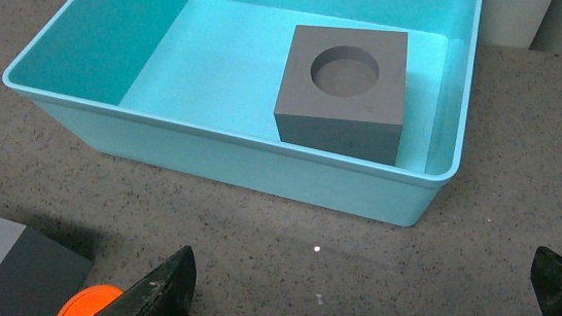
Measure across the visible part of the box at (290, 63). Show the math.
Real size: about 31.9 cm
Endpoints: (41, 30), (470, 87)
Apparent size = sqrt((470 - 41)^2 + (87 - 30)^2) = 433 px
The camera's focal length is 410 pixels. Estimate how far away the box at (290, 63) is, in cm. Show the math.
Distance from the camera = focal length * real size / apparent size = 410 * 31.9 / 433 = 30.2 cm
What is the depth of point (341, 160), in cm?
24.1
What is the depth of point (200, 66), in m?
0.422
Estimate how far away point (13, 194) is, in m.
0.360
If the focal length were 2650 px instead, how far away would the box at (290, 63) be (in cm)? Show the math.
Distance from the camera = focal length * real size / apparent size = 2650 * 31.9 / 433 = 195.2 cm
